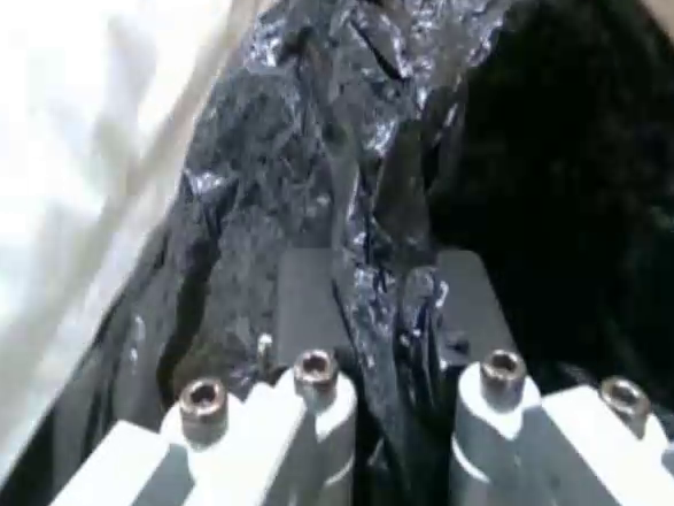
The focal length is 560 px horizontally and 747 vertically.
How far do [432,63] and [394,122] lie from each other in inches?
0.77

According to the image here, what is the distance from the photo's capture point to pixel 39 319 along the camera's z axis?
0.907ft

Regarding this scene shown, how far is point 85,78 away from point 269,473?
28.4cm

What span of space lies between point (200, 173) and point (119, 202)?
20.6cm

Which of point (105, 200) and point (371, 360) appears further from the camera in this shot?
point (105, 200)

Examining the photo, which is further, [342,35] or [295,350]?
[342,35]

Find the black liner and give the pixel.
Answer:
(575, 171)

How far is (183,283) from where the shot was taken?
14.0cm

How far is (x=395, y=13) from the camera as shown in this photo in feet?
0.478

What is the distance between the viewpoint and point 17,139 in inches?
10.41

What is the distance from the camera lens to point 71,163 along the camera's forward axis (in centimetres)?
29.4

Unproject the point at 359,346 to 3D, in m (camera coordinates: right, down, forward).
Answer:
(0.004, 0.013, 0.103)

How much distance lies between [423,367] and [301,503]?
0.030 meters

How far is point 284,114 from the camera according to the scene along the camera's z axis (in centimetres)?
14.1

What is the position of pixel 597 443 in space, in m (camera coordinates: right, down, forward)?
(0.034, 0.019, 0.075)

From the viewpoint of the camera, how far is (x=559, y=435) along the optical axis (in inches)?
3.07

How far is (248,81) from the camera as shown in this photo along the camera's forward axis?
0.147 meters

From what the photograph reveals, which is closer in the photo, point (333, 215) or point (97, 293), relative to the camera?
point (333, 215)
